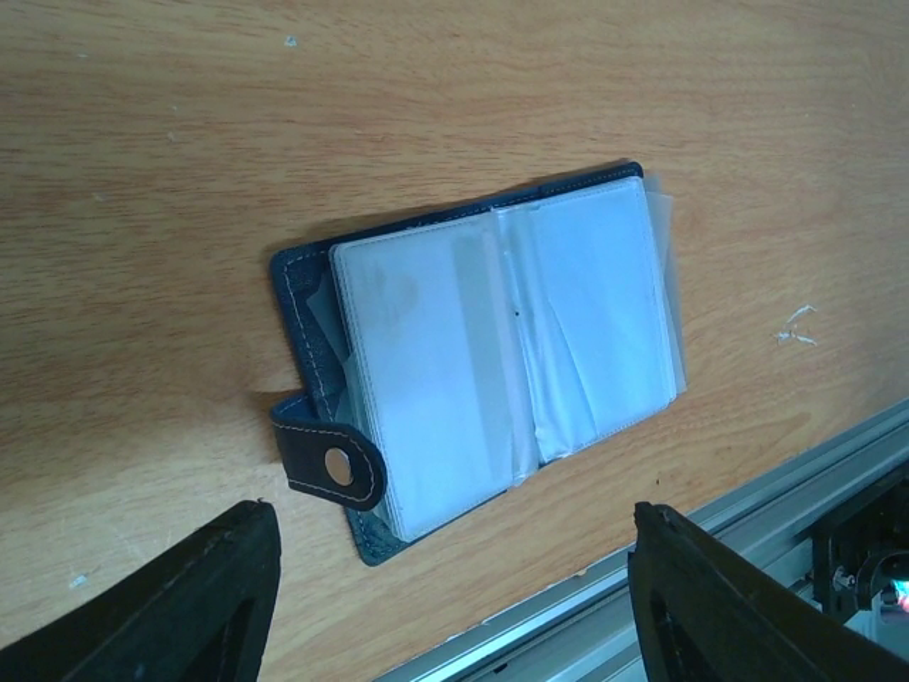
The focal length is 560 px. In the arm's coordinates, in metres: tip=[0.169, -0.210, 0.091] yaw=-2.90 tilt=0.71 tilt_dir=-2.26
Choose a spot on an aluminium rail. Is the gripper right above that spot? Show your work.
Aluminium rail: at (796, 483)
Where the gripper would land: (357, 476)
Error right in the image ≈ 0.298 m
Error up in the image ≈ -0.064 m
Image right, in the arm's axes = (cos(yaw), sin(yaw)) = (cos(-2.90), sin(-2.90)) = (-0.971, -0.239)
Image up, in the arm's axes = (-sin(yaw), cos(yaw)) = (0.239, -0.971)
Move = error right × image right + error up × image up = 0.298 × (-0.971, -0.239) + (-0.064) × (0.239, -0.971) = (-0.305, -0.009) m
Target = tip + move = (0.169, -0.210) + (-0.305, -0.009) = (-0.136, -0.219) m
Distance to move = √((-0.305)² + (-0.009)²) = 0.305 m
Lined up (within 0.02 m)? 0.305 ≥ 0.02, so no
